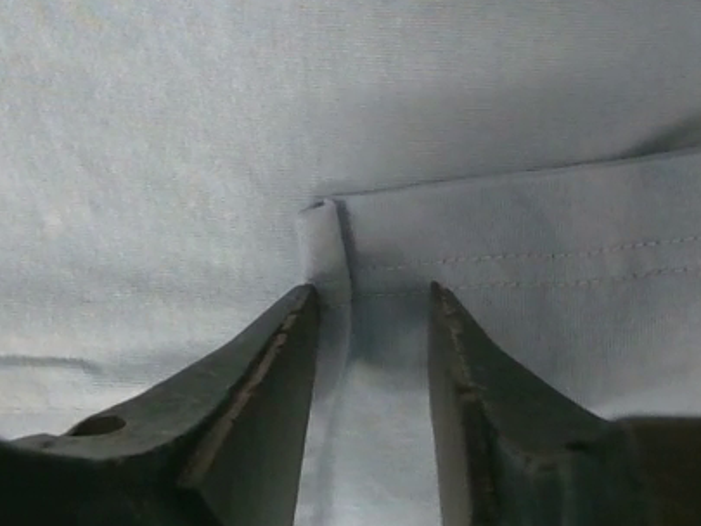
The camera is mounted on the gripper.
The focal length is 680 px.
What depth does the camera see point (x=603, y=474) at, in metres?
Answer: 0.032 metres
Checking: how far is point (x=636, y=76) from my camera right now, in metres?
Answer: 0.141 metres
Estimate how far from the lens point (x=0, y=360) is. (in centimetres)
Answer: 16.7 centimetres
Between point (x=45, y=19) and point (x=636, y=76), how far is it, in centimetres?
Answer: 12.3 centimetres
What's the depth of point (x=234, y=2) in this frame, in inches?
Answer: 5.3 inches
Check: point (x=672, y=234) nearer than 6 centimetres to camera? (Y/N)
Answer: N
